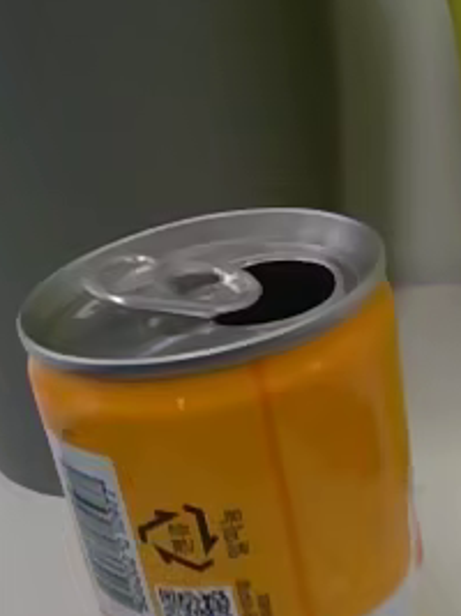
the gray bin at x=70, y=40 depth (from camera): 24 cm
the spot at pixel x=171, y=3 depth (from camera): 24 cm
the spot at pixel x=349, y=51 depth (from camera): 39 cm
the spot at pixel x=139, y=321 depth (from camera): 12 cm
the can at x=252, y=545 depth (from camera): 12 cm
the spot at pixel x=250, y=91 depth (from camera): 27 cm
